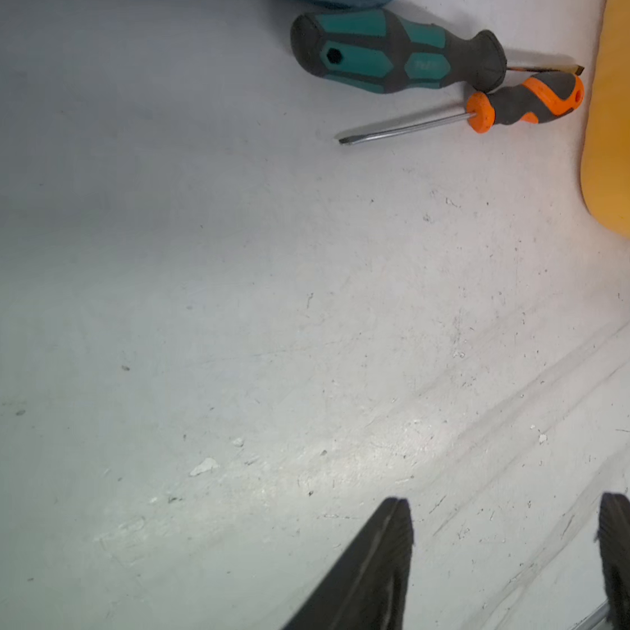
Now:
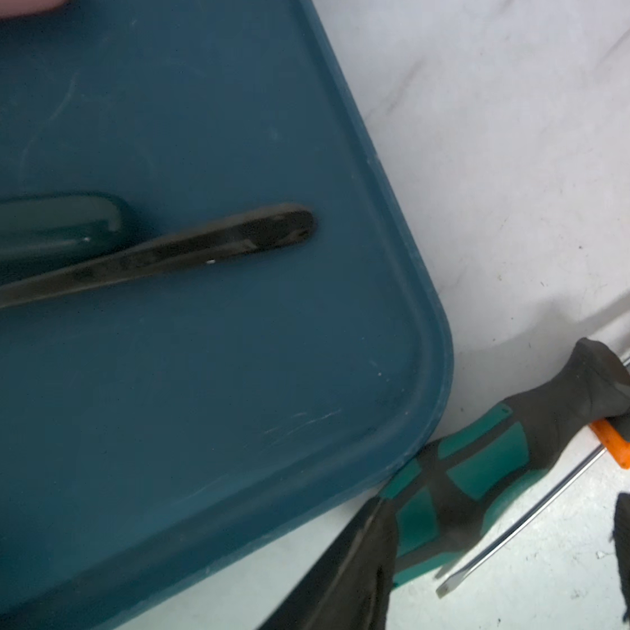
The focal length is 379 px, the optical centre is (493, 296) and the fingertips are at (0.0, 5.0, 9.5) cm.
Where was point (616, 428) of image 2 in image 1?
[487, 97]
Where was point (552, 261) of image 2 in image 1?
out of view
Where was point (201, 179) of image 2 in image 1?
out of view
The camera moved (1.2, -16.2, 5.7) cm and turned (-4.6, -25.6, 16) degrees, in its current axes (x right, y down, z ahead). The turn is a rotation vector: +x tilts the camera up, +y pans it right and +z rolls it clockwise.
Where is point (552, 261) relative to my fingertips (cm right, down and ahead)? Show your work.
Same point in image 1: out of view, so can't triangulate
Depth ≈ 13.0 cm
Right of the camera = (x - centre x) × depth / focal length = (552 - 493) × 13.0 / 379 = 2.0 cm
Down from the camera = (y - centre y) × depth / focal length = (261 - 296) × 13.0 / 379 = -1.2 cm
From the fingertips = (right, down, depth) - fingertips = (2.0, -1.2, 13.0) - (0.0, 5.0, 9.5) = (2.0, -6.2, 3.5) cm
Is that point where the fingertips would close? no
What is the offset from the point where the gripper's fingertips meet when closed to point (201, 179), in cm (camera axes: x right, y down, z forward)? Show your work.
Same point in image 1: out of view, so can't triangulate
Depth ≈ 10.5 cm
Right of the camera ≈ -8.2 cm
Down from the camera ≈ -3.0 cm
From the fingertips = (right, down, depth) - fingertips = (-8.2, -3.0, 10.5) - (0.0, 5.0, 9.5) = (-8.2, -8.0, 1.0) cm
Is that point where the fingertips would close? no
